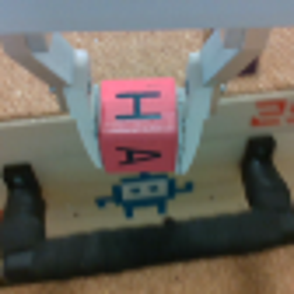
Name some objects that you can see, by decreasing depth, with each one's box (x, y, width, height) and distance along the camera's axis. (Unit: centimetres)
- black handle: [242, 136, 48, 74]; 28.8 cm
- black handle: [4, 210, 290, 74]; 27.3 cm
- black handle: [0, 164, 46, 92]; 27.2 cm

